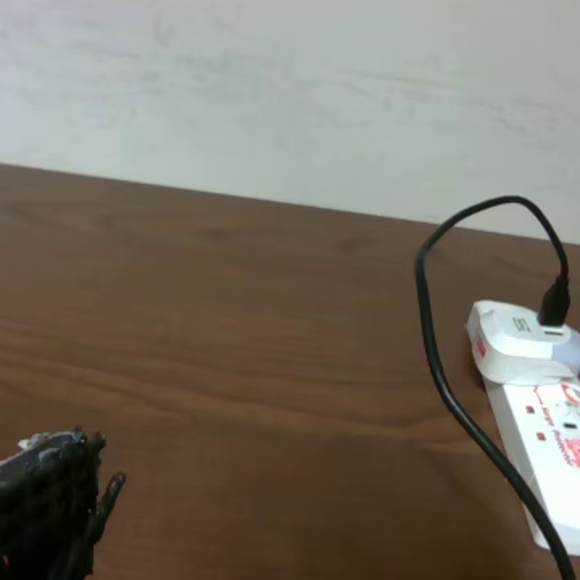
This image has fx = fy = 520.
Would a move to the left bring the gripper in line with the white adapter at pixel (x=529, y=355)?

no

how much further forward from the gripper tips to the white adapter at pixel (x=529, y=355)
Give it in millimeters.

215 millimeters

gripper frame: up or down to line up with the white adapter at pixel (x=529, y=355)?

down

